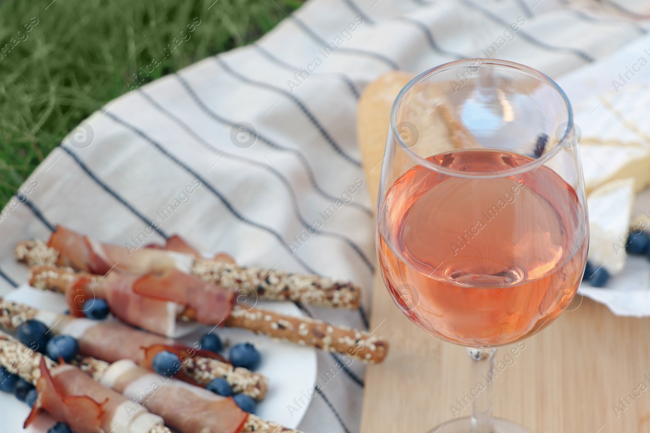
<question>Of the slice of ham @ (x=128, y=343) and the glass bowl rim @ (x=481, y=174), which sits deeper in the scene?</question>
<answer>The slice of ham.</answer>
<question>Let me know the depth of the seeded breadstick @ (x=255, y=320). (Unit: cm) A rough figure will do.</question>
<answer>47 centimeters.</answer>
<question>Report the depth difference of the spot at (x=166, y=96) with respect to the spot at (x=89, y=259). (Unit: cm) A rough figure will do.</question>
<answer>10 centimeters.</answer>
<question>camera to the cheese wedge @ (x=609, y=223) distance pls
(Unit: cm) A rough figure will do.</question>
<answer>49 centimeters.</answer>
<question>Can you tell how far the spot at (x=350, y=301) is from the camera? (Unit: cm) A rough figure will do.</question>
<answer>48 centimeters.</answer>
